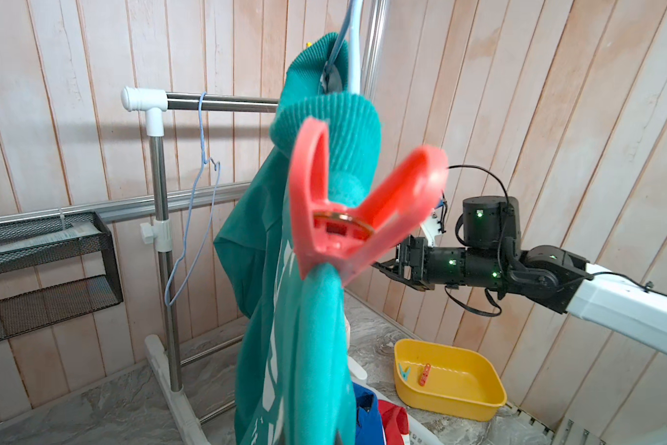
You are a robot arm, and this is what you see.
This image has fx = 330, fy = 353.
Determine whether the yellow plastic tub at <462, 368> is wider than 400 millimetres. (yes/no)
No

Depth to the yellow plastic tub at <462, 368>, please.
Around 33.1 inches

